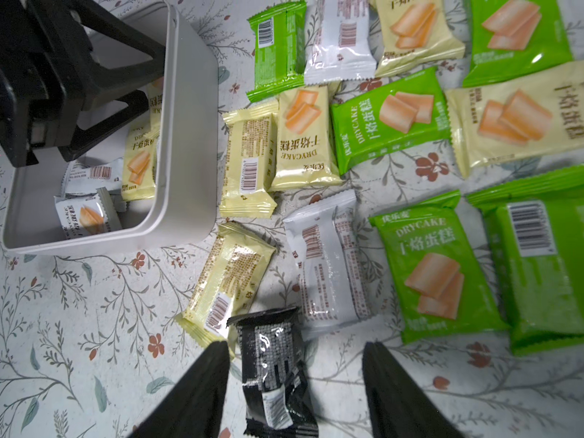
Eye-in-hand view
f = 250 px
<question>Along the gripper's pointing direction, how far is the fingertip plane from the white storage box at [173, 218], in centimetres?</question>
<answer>9.1 cm ahead.</answer>
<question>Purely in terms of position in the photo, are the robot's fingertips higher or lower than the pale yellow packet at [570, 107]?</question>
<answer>In the photo, the robot's fingertips appear lower than the pale yellow packet at [570, 107].</answer>
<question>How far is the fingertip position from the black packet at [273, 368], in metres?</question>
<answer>Approximately 0.060 m.</answer>
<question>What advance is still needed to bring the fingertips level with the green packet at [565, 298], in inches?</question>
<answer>That'd be 1.0 in.</answer>
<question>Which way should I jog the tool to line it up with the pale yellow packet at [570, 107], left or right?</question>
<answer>My answer: right.</answer>
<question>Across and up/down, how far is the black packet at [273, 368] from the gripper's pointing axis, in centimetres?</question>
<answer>It's 1.5 cm left and 5.1 cm down.</answer>
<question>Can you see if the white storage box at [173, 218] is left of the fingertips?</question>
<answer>yes</answer>
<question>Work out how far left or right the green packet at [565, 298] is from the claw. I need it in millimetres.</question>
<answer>It comes to 127 mm right.</answer>
